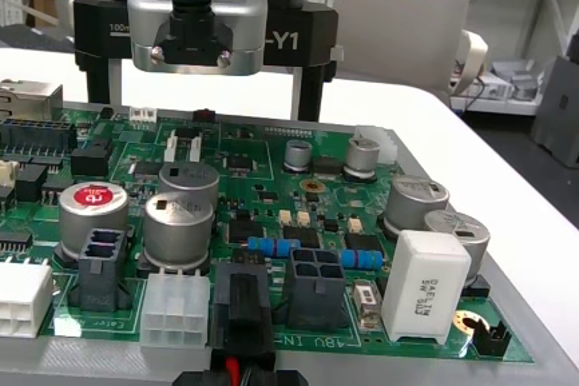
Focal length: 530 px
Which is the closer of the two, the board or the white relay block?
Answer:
Going with the white relay block.
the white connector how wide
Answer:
Approximately 14 mm.
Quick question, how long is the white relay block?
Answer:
It's 25 mm long.
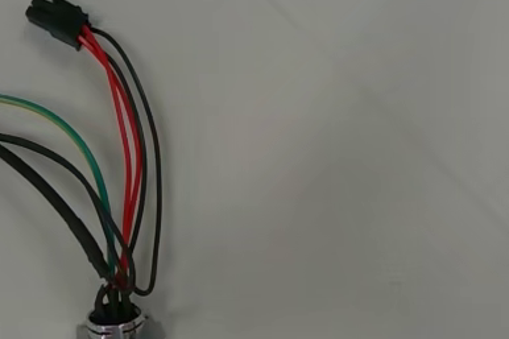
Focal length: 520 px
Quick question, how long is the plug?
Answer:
It's 26 mm long.
